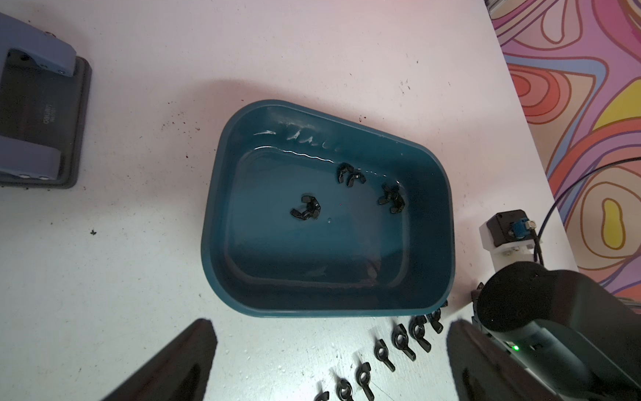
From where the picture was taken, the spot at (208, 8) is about 10.8 inches away.
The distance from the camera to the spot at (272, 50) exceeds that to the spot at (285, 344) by 2.0 inches.
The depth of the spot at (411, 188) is 12.6 inches.
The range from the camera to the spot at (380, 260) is 11.7 inches.
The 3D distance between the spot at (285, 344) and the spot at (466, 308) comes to 10.0 inches.
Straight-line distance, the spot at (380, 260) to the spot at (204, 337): 9.3 inches.
